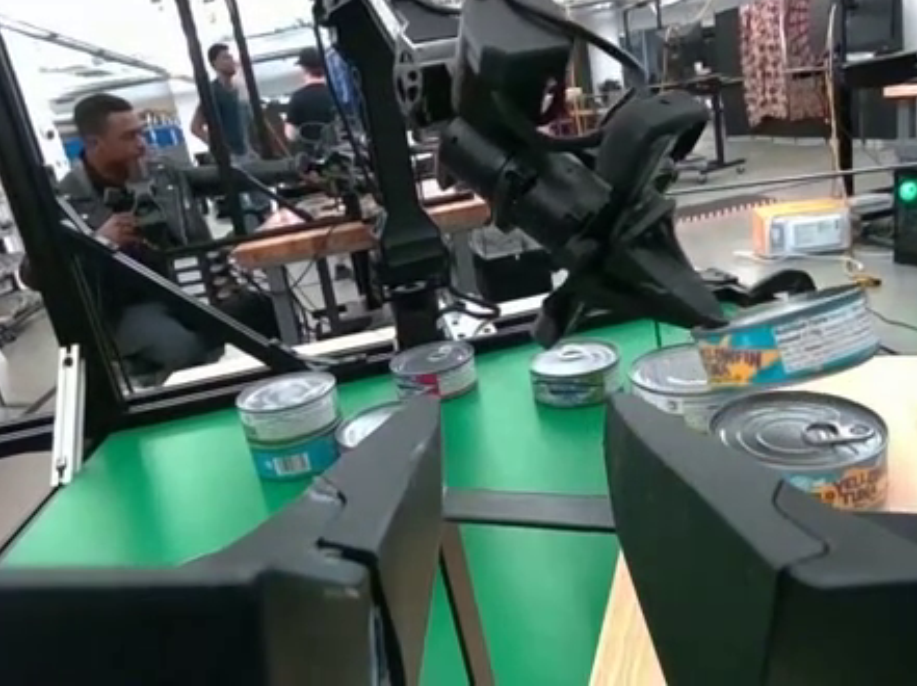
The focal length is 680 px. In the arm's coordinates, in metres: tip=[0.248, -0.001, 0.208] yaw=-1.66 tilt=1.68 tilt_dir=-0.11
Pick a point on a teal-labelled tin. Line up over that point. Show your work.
Teal-labelled tin: at (787, 333)
Spot straight below the gripper: below the image
Error right in the image ≈ 0.139 m
Error up in the image ≈ 0.212 m
Image right, in the arm's axes = (cos(yaw), sin(yaw)) = (cos(-1.66), sin(-1.66)) = (-0.089, -0.996)
Image up, in the arm's axes = (-sin(yaw), cos(yaw)) = (0.996, -0.089)
Move = error right * image right + error up * image up = 0.139 * (-0.089, -0.996) + 0.212 * (0.996, -0.089) = (0.199, -0.157) m
Target = tip + move = (0.248, -0.001) + (0.199, -0.157) = (0.447, -0.158) m
Distance to move = sqrt(0.199^2 + (-0.157)^2) = 0.253 m
Lined up already (within 0.02 m)? 0.253 >= 0.02, so no
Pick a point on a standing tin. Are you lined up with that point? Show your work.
Standing tin: at (799, 447)
Spot straight below the gripper: below the image
Error right in the image ≈ 0.138 m
Error up in the image ≈ 0.206 m
Image right, in the arm's axes = (cos(yaw), sin(yaw)) = (cos(-1.66), sin(-1.66)) = (-0.089, -0.996)
Image up, in the arm's axes = (-sin(yaw), cos(yaw)) = (0.996, -0.089)
Move = error right * image right + error up * image up = 0.138 * (-0.089, -0.996) + 0.206 * (0.996, -0.089) = (0.193, -0.156) m
Target = tip + move = (0.248, -0.001) + (0.193, -0.156) = (0.441, -0.157) m
Distance to move = sqrt(0.193^2 + (-0.156)^2) = 0.248 m
Lined up (within 0.02 m)? 0.248 >= 0.02, so no
